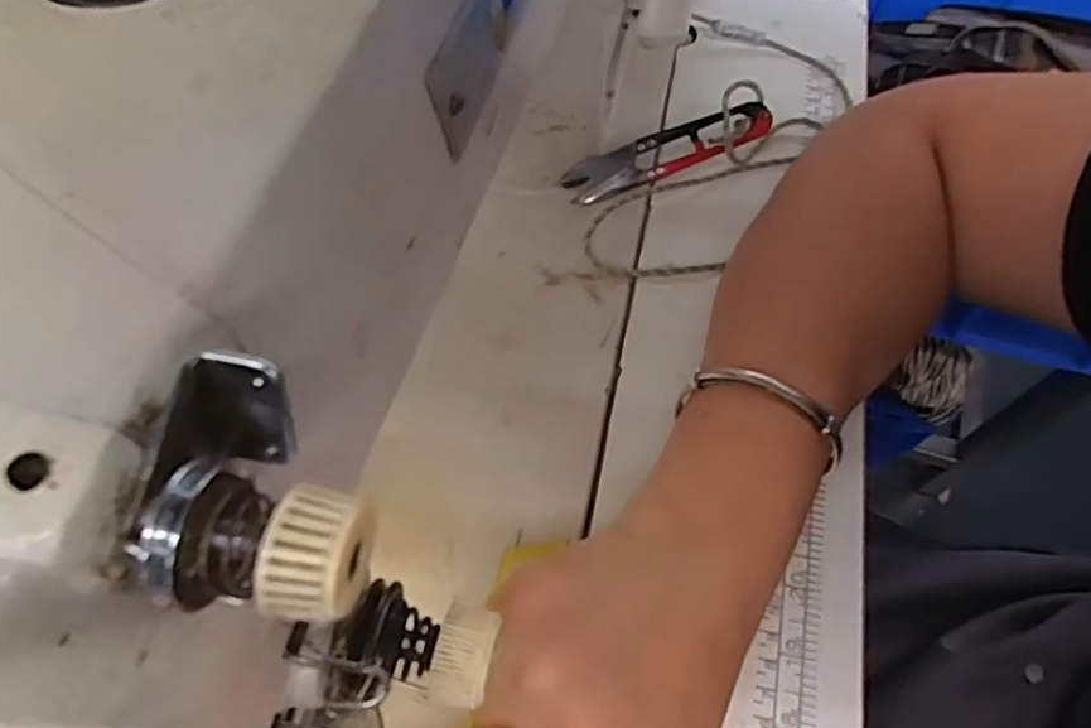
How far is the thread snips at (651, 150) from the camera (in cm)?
37.9
